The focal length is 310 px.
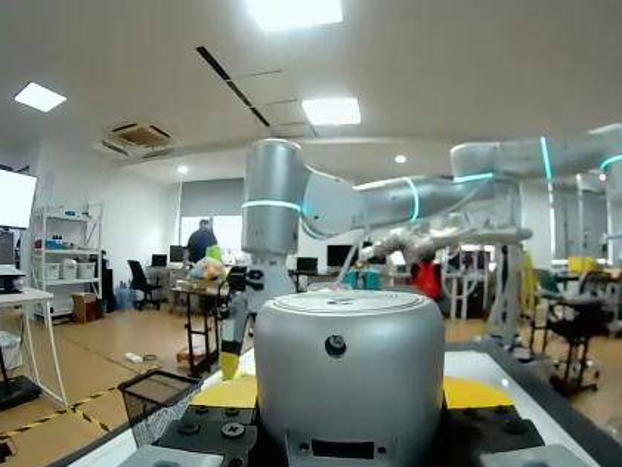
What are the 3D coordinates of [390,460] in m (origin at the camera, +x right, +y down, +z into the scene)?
(0.018, 0.057, 0.062)

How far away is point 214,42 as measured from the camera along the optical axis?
206.5 cm

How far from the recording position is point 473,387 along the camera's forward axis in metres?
0.082

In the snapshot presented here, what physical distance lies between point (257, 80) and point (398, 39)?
135.8 centimetres

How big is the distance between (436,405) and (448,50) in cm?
270.6

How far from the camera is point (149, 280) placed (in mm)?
5066

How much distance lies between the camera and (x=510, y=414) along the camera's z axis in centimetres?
6.1

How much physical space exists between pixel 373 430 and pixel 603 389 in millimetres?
2686

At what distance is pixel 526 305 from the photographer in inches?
97.79

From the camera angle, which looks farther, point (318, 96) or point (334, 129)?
point (334, 129)

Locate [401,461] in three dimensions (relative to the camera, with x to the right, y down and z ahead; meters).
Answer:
(0.021, 0.059, 0.062)

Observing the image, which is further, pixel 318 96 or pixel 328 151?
pixel 328 151

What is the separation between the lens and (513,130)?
3234 millimetres

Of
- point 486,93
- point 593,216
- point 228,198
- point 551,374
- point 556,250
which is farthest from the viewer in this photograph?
point 228,198

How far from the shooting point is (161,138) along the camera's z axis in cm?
397.4

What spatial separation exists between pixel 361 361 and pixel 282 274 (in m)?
0.434

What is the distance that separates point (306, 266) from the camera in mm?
4899

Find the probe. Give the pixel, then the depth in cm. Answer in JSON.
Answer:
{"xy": [350, 441], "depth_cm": 6.4}
